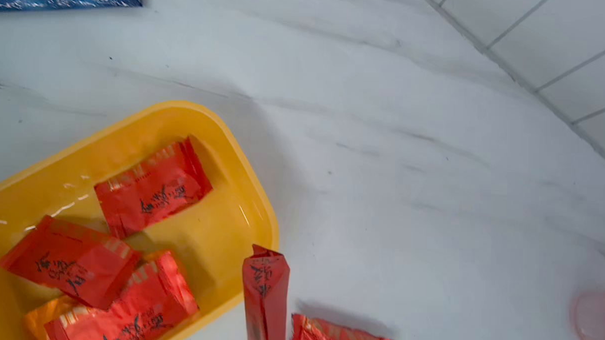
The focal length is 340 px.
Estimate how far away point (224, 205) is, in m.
0.328
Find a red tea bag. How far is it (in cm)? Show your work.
Pixel: (148, 193)
Edge pixels: (103, 213), (201, 164)
Apparent size = √((201 - 103)² + (213 - 164)²) = 110 px
Physical size ≈ 9.5 cm
Distance = focal length × physical size / apparent size = 340 × 9.5 / 110 = 29.4 cm
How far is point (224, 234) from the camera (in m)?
0.324
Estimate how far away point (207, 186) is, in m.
0.305
